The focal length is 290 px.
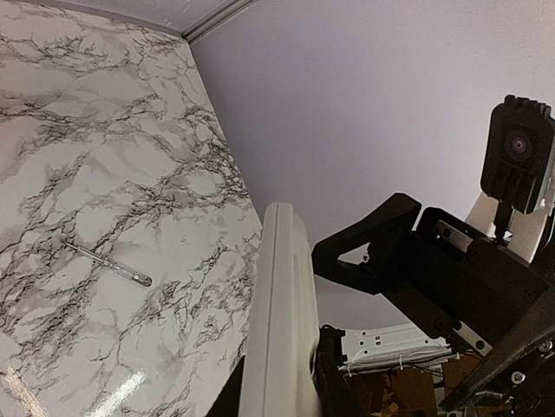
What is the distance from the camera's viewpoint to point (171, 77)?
1.719 ft

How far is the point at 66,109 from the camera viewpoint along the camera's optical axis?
301 millimetres

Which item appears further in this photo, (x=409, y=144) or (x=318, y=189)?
(x=318, y=189)

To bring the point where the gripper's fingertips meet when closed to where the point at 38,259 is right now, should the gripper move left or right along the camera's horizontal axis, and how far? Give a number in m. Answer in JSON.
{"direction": "left", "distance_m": 0.260}

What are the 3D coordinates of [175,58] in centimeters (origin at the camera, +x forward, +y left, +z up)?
(55.3, 23.6, 34.2)

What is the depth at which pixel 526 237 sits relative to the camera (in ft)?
0.41

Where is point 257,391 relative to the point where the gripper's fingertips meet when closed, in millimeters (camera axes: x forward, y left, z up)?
(-34, 7, 12)

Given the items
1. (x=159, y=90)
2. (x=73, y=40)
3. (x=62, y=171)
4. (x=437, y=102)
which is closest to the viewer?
(x=62, y=171)

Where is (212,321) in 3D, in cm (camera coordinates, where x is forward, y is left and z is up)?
(44.2, 11.5, -17.3)

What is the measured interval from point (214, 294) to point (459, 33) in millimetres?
706

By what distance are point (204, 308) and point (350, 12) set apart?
65.3 centimetres

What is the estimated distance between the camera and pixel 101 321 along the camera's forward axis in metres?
0.28

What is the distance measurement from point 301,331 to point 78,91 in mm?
437

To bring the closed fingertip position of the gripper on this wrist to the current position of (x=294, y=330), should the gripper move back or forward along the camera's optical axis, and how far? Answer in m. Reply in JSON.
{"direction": "back", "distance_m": 0.017}

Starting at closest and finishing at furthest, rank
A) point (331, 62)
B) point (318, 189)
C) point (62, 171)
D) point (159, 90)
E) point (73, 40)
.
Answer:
point (62, 171), point (73, 40), point (159, 90), point (331, 62), point (318, 189)

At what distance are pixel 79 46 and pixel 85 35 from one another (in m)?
0.03

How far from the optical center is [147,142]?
0.43 metres

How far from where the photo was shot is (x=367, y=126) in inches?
23.12

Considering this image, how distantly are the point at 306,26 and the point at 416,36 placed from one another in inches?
9.56

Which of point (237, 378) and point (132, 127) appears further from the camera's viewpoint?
point (132, 127)

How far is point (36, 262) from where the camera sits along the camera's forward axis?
230 mm

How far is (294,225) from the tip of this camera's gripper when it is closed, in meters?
0.06

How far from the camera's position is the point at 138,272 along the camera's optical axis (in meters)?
0.35

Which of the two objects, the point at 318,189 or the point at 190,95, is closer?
the point at 190,95

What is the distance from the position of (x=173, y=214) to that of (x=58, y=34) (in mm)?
352

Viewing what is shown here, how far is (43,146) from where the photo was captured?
26.5 cm

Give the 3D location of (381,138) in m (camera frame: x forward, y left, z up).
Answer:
(0.585, -0.208, 0.160)
